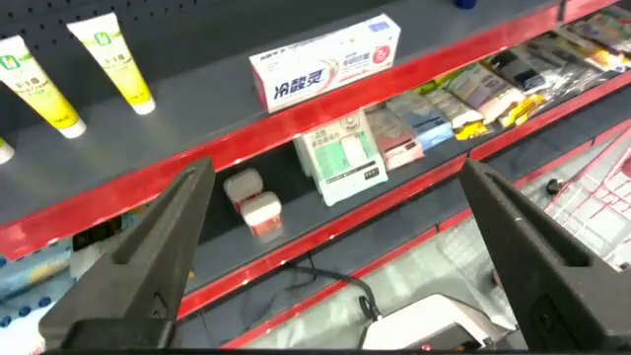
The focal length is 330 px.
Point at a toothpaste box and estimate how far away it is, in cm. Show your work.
Location: (326, 62)
Edges: (321, 35), (338, 88)
Size in the image = √((338 − 321)² + (88 − 35)²) = 56 px
True size ≈ 6.7 cm
Depth = focal length × true size ÷ size in the image = 330 × 6.7 ÷ 56 = 39.5 cm
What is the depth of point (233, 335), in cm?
97.9
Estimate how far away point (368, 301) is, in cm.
111.4
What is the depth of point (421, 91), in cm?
99.9
